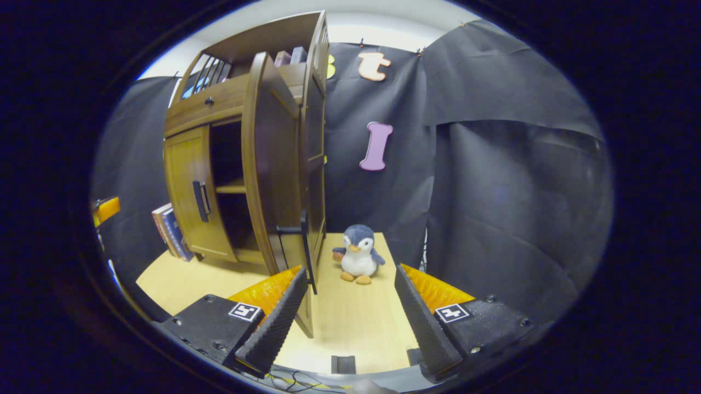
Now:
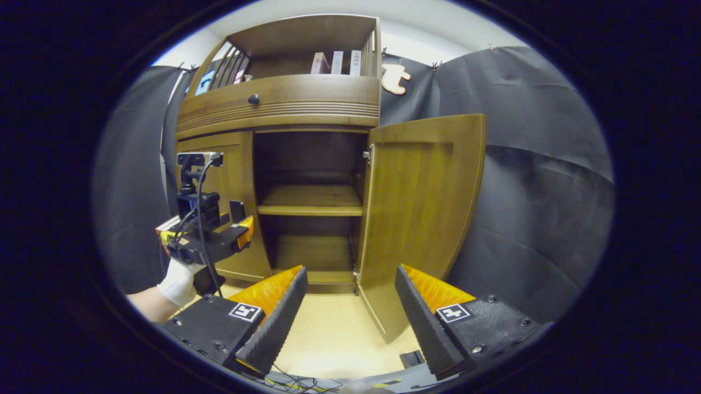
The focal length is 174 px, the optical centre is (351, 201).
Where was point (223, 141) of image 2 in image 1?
[191, 135]
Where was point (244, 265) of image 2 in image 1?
[212, 242]
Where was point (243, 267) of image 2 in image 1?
[211, 243]
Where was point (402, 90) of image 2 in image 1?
[381, 76]
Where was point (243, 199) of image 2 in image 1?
[206, 182]
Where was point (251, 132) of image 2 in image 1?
[208, 126]
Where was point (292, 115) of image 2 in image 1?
[233, 108]
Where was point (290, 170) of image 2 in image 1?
hidden
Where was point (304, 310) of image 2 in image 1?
hidden
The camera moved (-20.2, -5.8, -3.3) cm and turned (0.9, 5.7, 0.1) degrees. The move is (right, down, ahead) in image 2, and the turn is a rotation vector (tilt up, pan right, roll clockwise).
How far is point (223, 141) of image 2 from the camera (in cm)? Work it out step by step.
Same point in image 1: (191, 135)
Lens distortion: too large to triangulate
Estimated depth: about 29.7 cm
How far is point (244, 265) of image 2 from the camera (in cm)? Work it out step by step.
Same point in image 1: (212, 242)
Lens distortion: too large to triangulate
Estimated depth: about 43.5 cm
